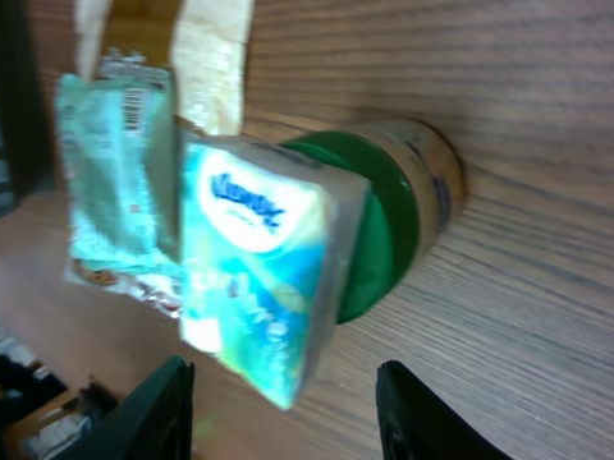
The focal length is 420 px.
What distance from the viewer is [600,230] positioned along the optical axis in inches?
6.49

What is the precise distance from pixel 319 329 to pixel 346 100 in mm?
127

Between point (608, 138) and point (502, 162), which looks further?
point (502, 162)

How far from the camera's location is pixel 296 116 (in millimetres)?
227

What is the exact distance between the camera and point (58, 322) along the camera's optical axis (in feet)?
1.69

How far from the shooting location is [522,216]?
0.18 meters

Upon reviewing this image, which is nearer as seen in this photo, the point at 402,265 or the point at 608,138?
the point at 402,265

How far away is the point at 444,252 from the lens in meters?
0.20

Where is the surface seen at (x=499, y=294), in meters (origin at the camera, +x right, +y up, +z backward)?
(0.090, -0.030, -0.195)

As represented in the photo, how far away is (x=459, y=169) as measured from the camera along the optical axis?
0.597ft

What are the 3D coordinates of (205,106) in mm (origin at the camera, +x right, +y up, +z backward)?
(-60, 73, -244)

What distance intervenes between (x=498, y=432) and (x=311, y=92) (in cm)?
20.2

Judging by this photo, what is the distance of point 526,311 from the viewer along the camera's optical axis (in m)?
0.19

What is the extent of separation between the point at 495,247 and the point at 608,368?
0.07 metres

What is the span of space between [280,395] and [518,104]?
143 mm

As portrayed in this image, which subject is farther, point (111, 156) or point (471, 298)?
point (111, 156)

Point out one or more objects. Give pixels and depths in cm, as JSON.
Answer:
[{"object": "tissue pack", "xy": [255, 257], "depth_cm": 11.8}, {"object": "jar", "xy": [395, 230], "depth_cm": 12.6}]

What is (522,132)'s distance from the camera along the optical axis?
17.0cm
